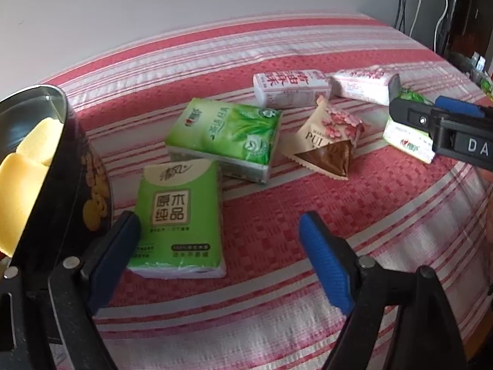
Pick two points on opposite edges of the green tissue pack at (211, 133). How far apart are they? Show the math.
True size: about 6.6 cm
Endpoints: (173, 125), (276, 148)
Size in the image = sqrt((276 - 173)^2 + (148 - 125)^2) = 106 px
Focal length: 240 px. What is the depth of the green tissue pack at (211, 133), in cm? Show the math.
Distance from the camera = focal length * true size / size in the image = 240 * 6.6 / 106 = 14.9 cm
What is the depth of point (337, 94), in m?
0.190
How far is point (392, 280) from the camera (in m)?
0.056
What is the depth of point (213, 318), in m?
0.092
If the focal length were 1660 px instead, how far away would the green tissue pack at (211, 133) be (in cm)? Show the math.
Distance from the camera = focal length * true size / size in the image = 1660 * 6.6 / 106 = 103.4 cm
